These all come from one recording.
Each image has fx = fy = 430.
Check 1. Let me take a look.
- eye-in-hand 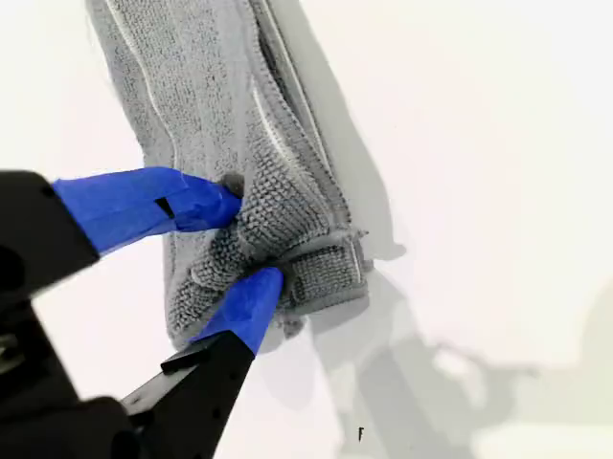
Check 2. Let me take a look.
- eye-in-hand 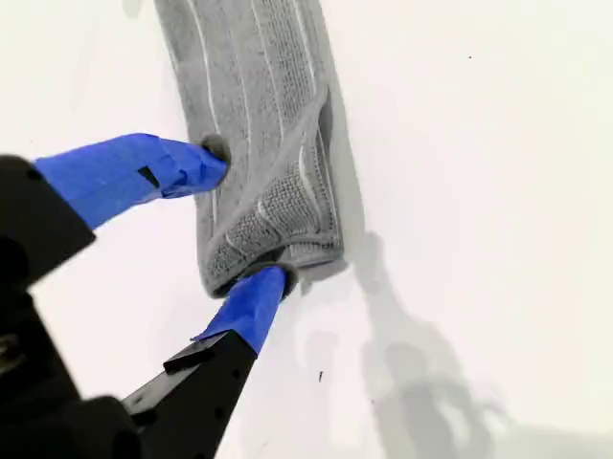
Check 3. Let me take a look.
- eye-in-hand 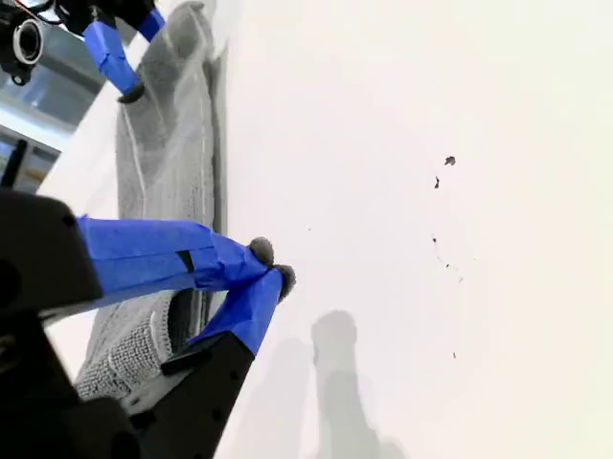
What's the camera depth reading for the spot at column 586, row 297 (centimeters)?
Estimated at 10.8 cm.
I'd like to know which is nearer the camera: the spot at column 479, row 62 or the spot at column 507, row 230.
The spot at column 507, row 230 sits closer.
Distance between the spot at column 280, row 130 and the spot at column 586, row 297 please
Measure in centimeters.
Around 18.3 cm.
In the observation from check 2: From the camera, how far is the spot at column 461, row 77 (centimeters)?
About 17.6 cm from the camera.
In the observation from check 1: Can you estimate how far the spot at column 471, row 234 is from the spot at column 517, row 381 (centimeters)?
Somewhere around 4.9 cm.
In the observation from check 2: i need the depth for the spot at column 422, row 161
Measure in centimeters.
Looks like 18.8 cm.
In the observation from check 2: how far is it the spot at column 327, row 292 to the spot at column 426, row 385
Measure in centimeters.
About 6.6 cm apart.
